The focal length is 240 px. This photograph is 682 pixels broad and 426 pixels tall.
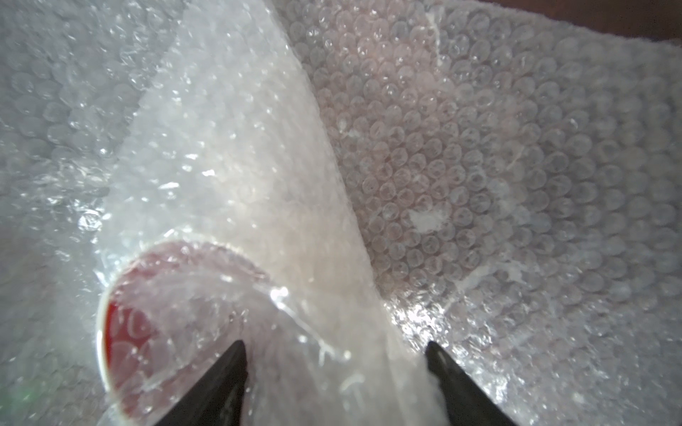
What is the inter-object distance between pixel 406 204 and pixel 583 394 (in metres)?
0.13

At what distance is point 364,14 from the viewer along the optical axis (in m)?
0.13

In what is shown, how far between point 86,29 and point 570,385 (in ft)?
1.21

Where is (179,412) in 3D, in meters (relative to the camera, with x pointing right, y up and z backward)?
(-0.040, -0.048, -0.062)

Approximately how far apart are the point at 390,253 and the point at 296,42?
0.13 metres

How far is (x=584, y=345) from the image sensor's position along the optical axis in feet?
0.41

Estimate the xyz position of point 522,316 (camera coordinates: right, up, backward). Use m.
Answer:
(0.103, -0.051, -0.129)

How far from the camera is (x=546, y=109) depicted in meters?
0.12

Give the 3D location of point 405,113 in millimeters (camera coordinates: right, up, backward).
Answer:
(40, 53, -133)

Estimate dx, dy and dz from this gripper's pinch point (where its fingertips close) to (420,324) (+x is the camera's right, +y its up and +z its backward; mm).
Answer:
(51, -10, -47)

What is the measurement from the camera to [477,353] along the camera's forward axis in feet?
0.45

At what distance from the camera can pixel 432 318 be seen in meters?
0.14

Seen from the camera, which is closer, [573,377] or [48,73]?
[573,377]

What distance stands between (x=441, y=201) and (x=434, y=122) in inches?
1.60

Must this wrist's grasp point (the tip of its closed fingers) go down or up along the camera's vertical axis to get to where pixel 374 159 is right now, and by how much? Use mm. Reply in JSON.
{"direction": "up", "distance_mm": 80}

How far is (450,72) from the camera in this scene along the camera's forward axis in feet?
0.41

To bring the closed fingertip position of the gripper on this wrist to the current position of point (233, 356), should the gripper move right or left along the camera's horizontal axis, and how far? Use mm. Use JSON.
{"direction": "left", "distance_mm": 36}

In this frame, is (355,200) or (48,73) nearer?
(355,200)

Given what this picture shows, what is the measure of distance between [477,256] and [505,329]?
42mm

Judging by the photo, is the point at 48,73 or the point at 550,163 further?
the point at 48,73

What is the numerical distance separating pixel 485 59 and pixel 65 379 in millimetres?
384

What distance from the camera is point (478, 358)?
0.14 meters

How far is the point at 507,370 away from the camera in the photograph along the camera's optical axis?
134 millimetres

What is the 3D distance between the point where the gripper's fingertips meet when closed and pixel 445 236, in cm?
8.3

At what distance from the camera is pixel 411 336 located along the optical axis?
0.14 metres
